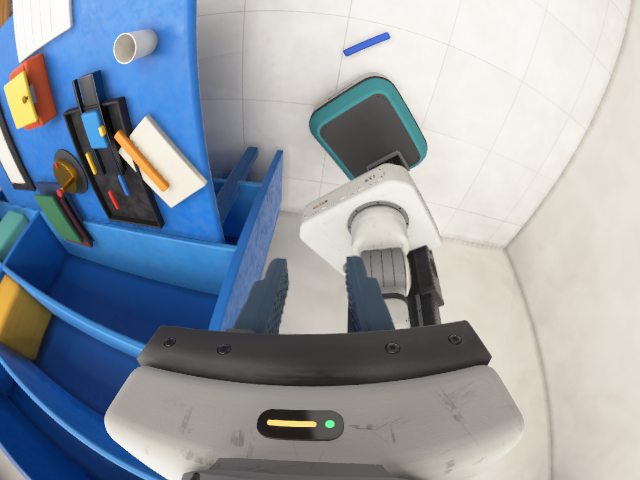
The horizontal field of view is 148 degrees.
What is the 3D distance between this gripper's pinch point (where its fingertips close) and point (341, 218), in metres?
0.484

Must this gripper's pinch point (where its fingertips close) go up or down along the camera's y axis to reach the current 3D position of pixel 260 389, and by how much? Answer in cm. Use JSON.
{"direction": "down", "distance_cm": 1.7}

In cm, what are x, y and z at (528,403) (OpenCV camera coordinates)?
(135.2, 106.1, 94.7)

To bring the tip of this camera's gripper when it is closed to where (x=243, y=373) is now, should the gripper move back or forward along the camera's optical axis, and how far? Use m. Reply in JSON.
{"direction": "back", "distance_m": 0.104}

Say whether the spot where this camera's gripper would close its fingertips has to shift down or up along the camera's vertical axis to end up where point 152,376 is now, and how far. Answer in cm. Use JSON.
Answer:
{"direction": "down", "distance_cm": 1.9}

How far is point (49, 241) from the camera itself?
36.89 inches

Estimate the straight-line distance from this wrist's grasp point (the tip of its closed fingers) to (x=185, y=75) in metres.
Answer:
0.590

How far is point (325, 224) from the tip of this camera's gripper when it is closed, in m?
0.500

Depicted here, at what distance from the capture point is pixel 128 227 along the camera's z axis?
87.9cm

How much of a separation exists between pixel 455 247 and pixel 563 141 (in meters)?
1.205

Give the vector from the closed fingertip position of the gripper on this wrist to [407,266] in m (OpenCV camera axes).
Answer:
(0.181, 0.034, 0.322)

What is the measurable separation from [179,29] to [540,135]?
1.872 meters

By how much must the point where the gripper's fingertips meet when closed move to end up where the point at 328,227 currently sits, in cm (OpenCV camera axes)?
(2.5, -5.4, 50.3)

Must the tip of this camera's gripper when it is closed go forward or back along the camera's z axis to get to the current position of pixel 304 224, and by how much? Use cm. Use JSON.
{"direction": "forward", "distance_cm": 50.6}

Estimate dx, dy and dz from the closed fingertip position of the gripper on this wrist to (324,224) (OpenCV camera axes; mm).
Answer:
(14, -61, 496)

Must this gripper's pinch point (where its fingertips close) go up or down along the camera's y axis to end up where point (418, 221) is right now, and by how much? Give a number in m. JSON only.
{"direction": "up", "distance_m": 0.069}

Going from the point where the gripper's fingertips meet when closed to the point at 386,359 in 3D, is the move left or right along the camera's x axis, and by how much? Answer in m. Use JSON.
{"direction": "right", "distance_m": 0.020}

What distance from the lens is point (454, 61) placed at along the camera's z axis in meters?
0.885

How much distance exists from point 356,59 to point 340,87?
0.567 ft

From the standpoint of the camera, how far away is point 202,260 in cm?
95.7
